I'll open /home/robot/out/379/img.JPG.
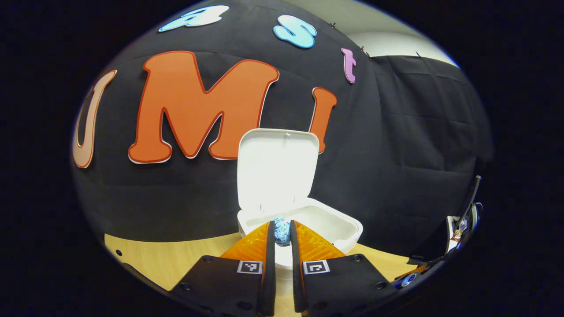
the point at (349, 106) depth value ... 63.3 cm
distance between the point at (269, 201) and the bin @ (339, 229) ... 19.0 cm
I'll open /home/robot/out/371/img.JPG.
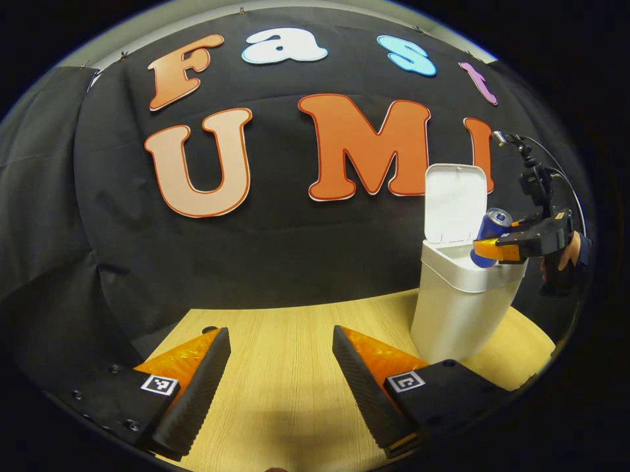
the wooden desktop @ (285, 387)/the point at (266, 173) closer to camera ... the wooden desktop @ (285, 387)
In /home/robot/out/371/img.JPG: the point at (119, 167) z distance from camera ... 37.5 cm
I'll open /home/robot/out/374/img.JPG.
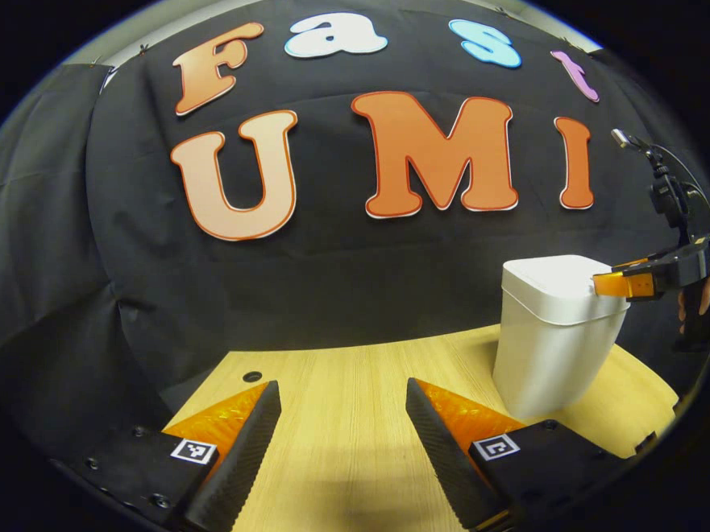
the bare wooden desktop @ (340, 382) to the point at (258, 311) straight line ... 28.8 cm
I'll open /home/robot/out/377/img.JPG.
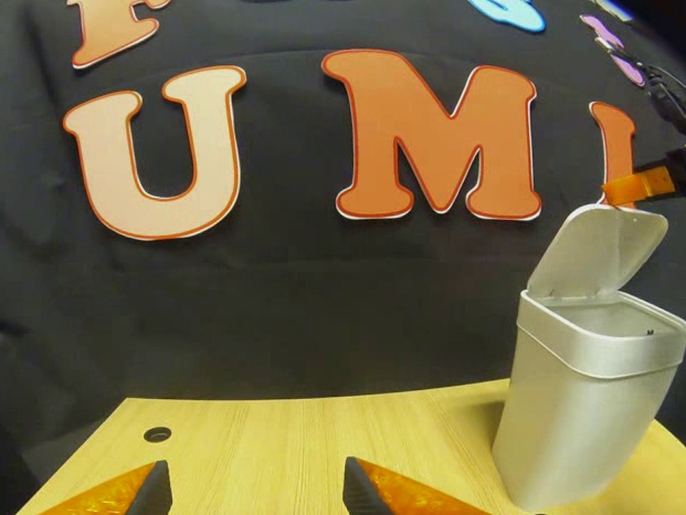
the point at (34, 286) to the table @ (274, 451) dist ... 55.1 cm
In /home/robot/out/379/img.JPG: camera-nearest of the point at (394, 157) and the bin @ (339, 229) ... the bin @ (339, 229)
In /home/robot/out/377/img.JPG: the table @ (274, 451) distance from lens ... 49.0 cm
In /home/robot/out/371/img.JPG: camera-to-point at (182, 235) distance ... 49.9 cm
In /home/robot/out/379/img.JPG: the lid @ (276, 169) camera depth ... 30.2 cm
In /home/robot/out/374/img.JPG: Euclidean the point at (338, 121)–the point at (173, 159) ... 38.8 cm
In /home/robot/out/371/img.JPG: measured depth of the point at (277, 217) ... 51.7 cm
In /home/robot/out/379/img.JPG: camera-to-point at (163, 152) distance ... 23.7 cm
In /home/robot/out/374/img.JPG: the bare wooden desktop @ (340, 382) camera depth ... 55.1 cm
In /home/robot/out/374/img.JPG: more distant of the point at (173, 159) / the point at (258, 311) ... the point at (258, 311)
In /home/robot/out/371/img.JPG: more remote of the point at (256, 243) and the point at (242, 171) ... the point at (256, 243)
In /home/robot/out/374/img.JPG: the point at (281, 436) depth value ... 38.8 cm
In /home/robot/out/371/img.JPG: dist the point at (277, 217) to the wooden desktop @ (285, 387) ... 46.1 cm
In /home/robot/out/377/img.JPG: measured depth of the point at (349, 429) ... 55.7 cm
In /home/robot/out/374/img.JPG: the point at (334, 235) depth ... 54.1 cm
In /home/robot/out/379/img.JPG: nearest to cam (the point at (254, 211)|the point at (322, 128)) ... the point at (254, 211)
